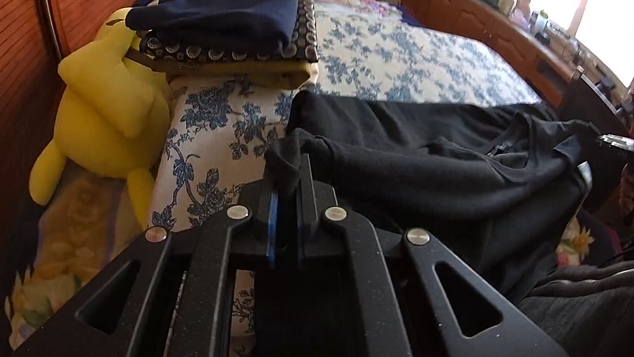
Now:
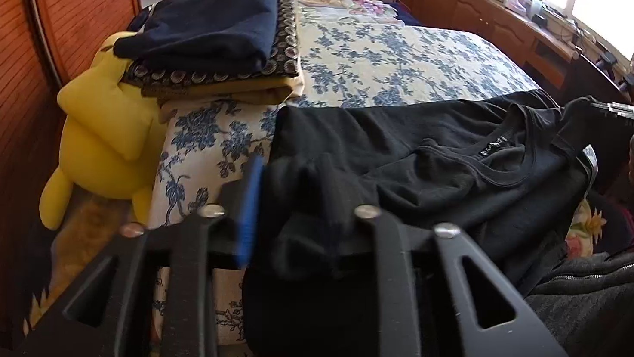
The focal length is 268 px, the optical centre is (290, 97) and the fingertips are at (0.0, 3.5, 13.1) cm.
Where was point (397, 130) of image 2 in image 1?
[409, 125]
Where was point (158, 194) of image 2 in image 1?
[164, 172]
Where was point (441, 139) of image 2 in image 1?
[450, 137]
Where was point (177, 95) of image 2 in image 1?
[189, 71]
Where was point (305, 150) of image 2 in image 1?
[327, 133]
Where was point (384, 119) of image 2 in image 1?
[397, 113]
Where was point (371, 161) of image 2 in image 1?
[387, 150]
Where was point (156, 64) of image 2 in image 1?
[171, 38]
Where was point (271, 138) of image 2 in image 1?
[285, 123]
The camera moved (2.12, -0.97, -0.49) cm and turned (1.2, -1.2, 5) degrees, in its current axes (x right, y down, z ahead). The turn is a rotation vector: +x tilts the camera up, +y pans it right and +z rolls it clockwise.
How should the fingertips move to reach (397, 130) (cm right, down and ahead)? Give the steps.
In image 1: (409, 125)
Lens distortion: too large to triangulate
Depth by eye ≈ 24.5 cm
Right of the camera ≈ 10.4 cm
Down from the camera ≈ 3.3 cm
From the fingertips = (right, down, depth) - fingertips = (10.4, 3.3, 24.5) - (0.0, 3.5, 13.1) = (10.4, -0.2, 11.4) cm
Is that point where the fingertips would close? no
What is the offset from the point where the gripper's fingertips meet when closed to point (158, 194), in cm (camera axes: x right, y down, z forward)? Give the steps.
In image 1: (164, 172)
Lens distortion: too large to triangulate
Depth by eye ≈ 19.2 cm
Right of the camera ≈ -11.0 cm
Down from the camera ≈ 8.0 cm
From the fingertips = (right, down, depth) - fingertips = (-11.0, 8.0, 19.2) - (0.0, 3.5, 13.1) = (-11.0, 4.5, 6.1) cm
Is that point where the fingertips would close? no
